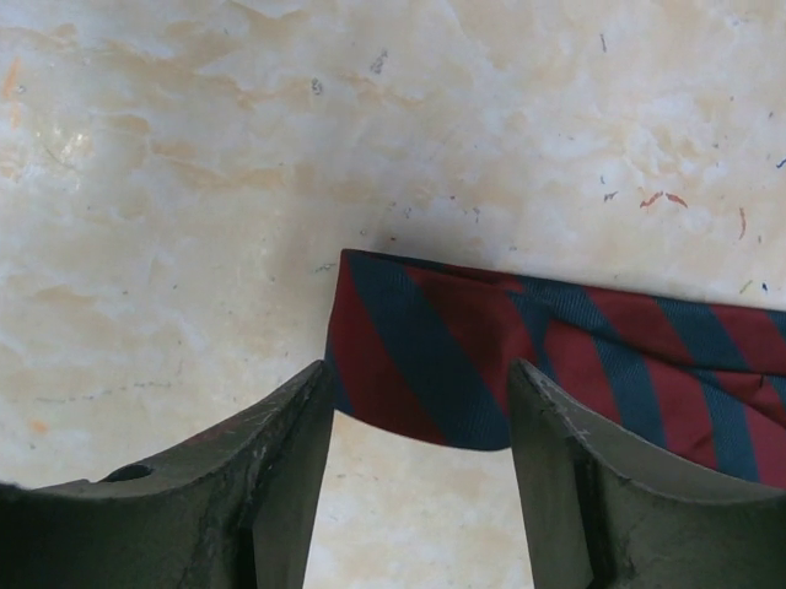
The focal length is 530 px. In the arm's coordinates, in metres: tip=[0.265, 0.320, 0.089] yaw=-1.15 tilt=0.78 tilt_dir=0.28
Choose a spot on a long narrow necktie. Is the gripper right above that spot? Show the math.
Long narrow necktie: pixel (757, 389)
Going straight down, the gripper lands at: (407, 348)
Error right in the picture ≈ 0.166 m
Error up in the picture ≈ -0.030 m
Picture right, in the arm's axes = (cos(yaw), sin(yaw)) = (cos(-1.15), sin(-1.15)) = (0.408, -0.913)
Picture up, in the arm's axes = (-sin(yaw), cos(yaw)) = (0.913, 0.408)
Move = error right × picture right + error up × picture up = 0.166 × (0.408, -0.913) + (-0.030) × (0.913, 0.408) = (0.040, -0.164) m
Target = tip + move = (0.265, 0.320) + (0.040, -0.164) = (0.305, 0.156) m
Length of the move = √(0.040² + (-0.164)²) = 0.169 m
Lined up (within 0.02 m)? 0.169 ≥ 0.02, so no
